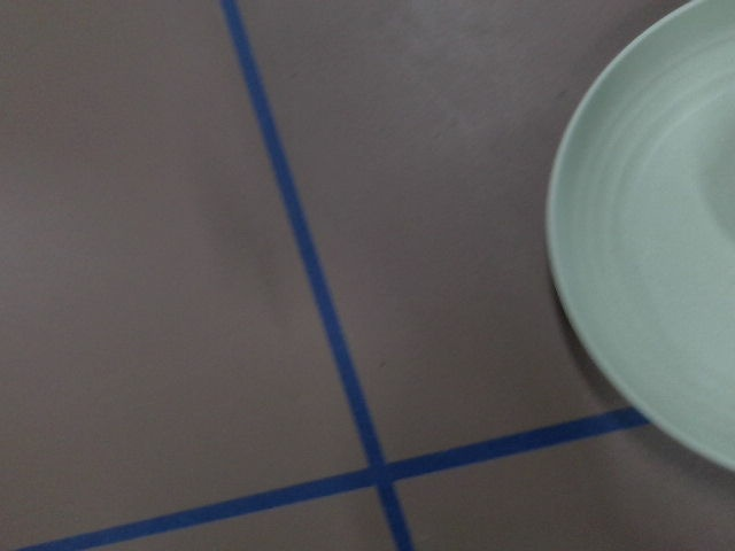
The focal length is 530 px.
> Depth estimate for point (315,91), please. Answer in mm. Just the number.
300
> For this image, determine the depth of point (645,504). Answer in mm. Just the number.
253
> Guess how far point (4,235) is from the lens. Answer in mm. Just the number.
360
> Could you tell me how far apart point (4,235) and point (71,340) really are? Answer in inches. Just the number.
3.6
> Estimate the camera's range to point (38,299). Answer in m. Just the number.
0.351
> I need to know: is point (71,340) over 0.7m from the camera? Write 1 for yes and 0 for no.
0
